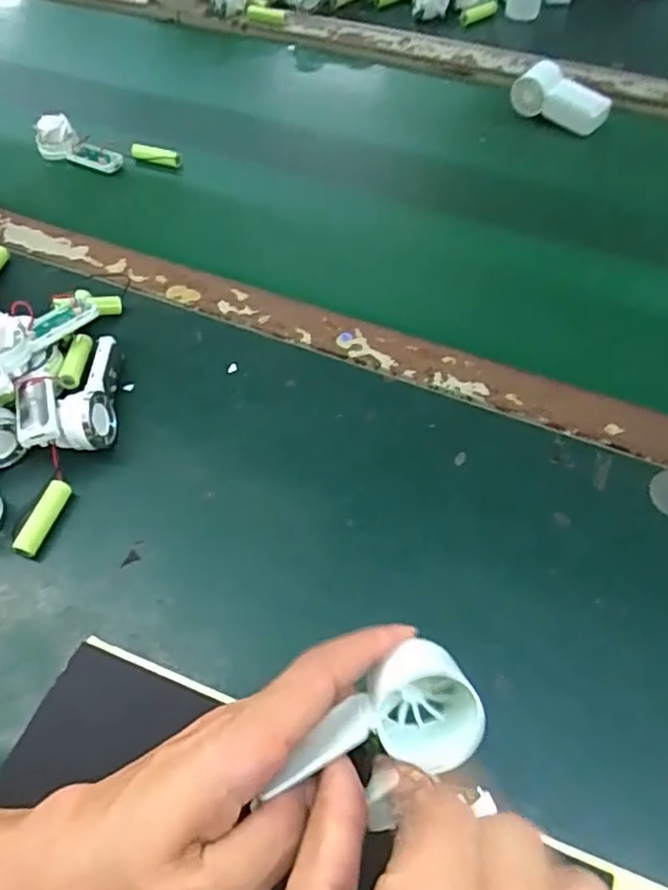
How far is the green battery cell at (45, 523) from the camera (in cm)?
42.1
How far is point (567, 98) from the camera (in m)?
0.625
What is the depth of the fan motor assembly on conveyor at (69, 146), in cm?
66.1
